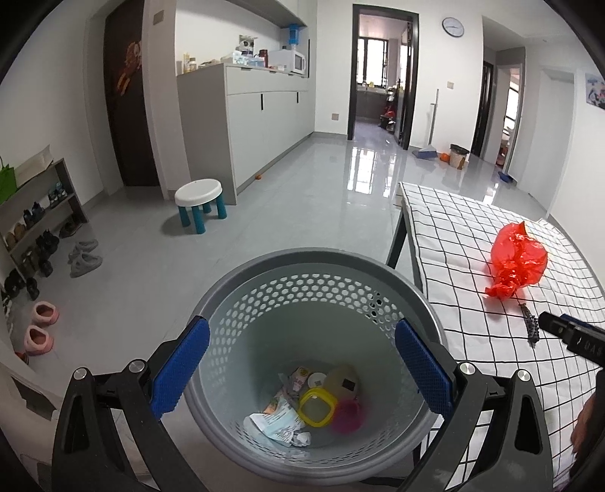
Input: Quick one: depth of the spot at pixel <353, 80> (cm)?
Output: Roughly 227.9 centimetres.
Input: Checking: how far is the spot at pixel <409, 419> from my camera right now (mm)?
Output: Roughly 158 millimetres.
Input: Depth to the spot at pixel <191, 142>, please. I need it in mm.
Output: Roughly 1146 millimetres.
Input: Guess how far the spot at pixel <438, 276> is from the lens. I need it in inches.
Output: Roughly 11.3 inches.
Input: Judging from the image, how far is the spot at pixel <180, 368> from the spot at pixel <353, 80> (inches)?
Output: Roughly 126.2 inches.
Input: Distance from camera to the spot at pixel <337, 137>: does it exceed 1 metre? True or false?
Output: True.
